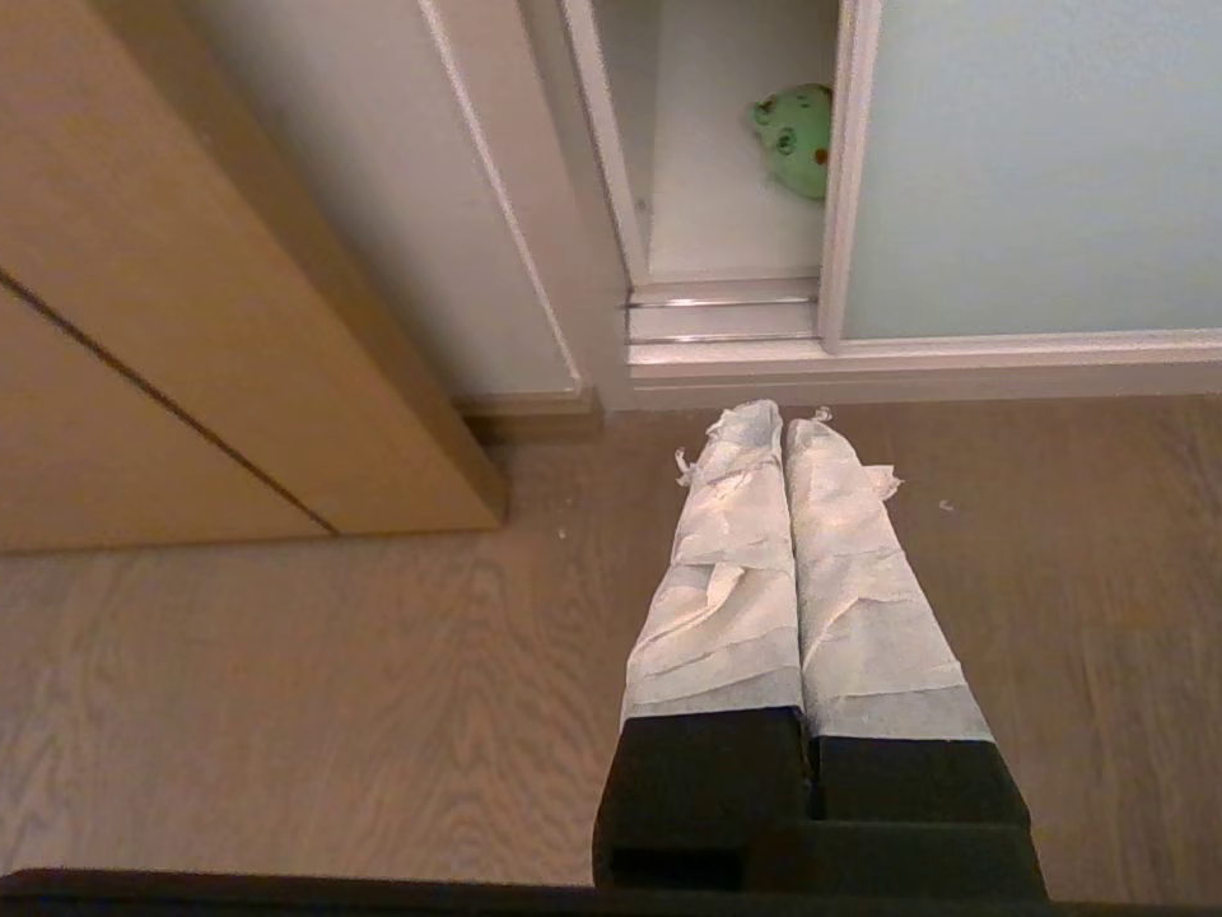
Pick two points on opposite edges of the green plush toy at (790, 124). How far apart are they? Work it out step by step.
Physical span ≈ 9.9 cm
Edges: (789, 189), (792, 87)
Span in the image = √((792 - 789)² + (189 - 87)²) = 102 px
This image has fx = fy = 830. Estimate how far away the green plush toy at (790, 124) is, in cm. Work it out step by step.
Depth = focal length · physical span / span in the image = 830 · 9.9 / 102 = 80.6 cm
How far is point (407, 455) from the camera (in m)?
0.643
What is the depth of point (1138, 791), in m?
0.665
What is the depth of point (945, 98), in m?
0.535
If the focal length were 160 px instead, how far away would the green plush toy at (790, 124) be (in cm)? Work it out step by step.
Depth = focal length · physical span / span in the image = 160 · 9.9 / 102 = 15.5 cm
